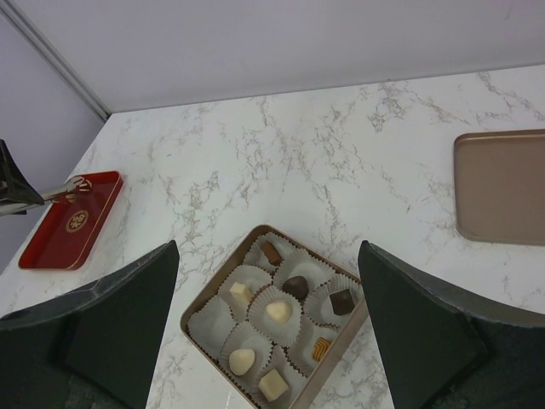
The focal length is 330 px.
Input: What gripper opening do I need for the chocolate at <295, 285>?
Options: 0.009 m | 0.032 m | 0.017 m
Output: 0.032 m
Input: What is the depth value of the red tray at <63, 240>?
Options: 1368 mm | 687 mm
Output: 687 mm
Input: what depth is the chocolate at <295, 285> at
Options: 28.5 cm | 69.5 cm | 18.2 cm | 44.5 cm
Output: 44.5 cm
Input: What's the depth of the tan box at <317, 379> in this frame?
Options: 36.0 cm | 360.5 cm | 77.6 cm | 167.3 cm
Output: 36.0 cm
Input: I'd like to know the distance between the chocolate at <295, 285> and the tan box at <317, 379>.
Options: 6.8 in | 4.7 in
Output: 4.7 in
